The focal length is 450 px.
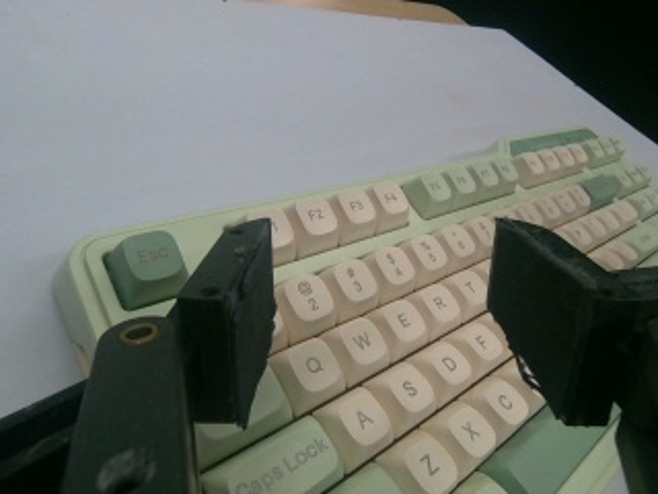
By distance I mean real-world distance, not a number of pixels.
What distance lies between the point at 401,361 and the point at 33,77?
8.40 inches

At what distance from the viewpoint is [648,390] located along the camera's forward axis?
63mm

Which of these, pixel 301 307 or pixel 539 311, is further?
pixel 301 307

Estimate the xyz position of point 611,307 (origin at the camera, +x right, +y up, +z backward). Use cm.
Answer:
(4.3, -0.9, -6.7)

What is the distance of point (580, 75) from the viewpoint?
61.3 cm

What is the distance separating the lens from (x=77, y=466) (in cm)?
4.6

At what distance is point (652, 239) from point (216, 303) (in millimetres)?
272

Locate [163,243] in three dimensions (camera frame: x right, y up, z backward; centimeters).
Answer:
(-4.6, 0.1, -12.6)

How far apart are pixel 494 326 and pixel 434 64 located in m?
0.313

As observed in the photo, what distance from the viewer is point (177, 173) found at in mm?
204

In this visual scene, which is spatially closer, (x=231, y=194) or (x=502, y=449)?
(x=502, y=449)

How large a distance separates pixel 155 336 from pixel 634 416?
73 mm

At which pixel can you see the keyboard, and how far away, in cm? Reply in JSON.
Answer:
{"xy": [395, 309], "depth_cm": 14.8}

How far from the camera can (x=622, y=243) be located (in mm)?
235

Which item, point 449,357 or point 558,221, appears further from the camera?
point 558,221

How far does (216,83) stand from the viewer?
0.863 feet

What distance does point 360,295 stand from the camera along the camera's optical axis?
144 mm

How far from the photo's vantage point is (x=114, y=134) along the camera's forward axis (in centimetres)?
20.6
